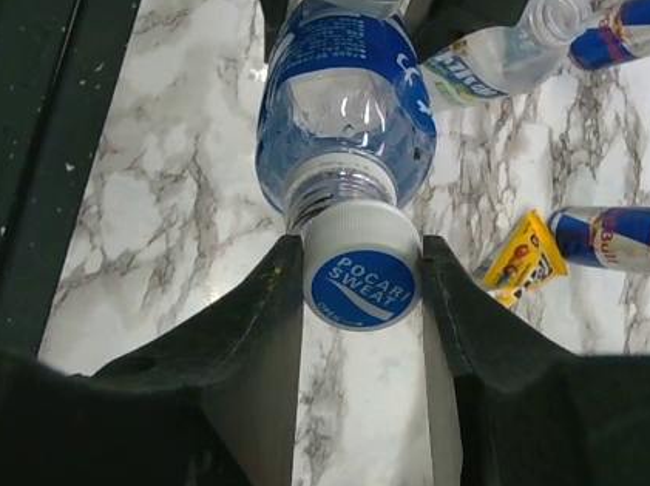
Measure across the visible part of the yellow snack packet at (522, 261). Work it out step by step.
Physical size ≈ 4.8 cm
Edges: (503, 243), (544, 282)
Size in pixels = √((544 − 503)² + (282 − 243)²) = 57 px
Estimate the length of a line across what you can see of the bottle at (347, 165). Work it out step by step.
Physical size ≈ 5.1 cm
Edges: (256, 156), (425, 174)
Size in pixels = √((425 − 256)² + (174 − 156)²) = 170 px
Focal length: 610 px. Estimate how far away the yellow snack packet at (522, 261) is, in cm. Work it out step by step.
Distance = focal length × physical size / size in pixels = 610 × 4.8 / 57 = 51.4 cm
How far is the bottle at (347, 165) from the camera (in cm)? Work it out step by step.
Distance = focal length × physical size / size in pixels = 610 × 5.1 / 170 = 18.3 cm
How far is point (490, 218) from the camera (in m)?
0.53
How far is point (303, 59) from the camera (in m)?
0.18
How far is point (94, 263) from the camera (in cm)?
40.6
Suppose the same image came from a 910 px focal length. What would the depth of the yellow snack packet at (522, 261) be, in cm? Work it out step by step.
Distance = focal length × physical size / size in pixels = 910 × 4.8 / 57 = 76.6 cm
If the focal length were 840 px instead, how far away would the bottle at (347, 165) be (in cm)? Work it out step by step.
Distance = focal length × physical size / size in pixels = 840 × 5.1 / 170 = 25.2 cm
